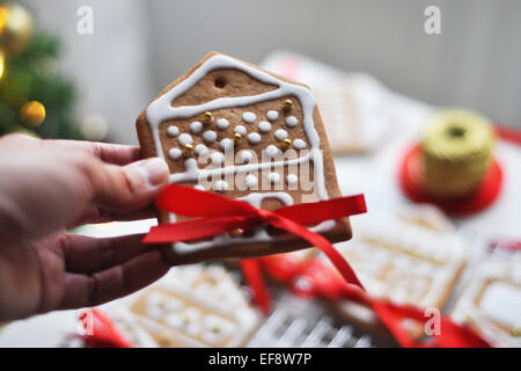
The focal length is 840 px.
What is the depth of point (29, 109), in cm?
57.6
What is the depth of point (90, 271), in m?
0.407
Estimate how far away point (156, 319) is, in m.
0.467
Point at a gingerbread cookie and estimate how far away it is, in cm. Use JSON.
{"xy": [241, 150], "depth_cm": 36.2}
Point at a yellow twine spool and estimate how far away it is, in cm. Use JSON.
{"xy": [456, 153], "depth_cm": 54.0}
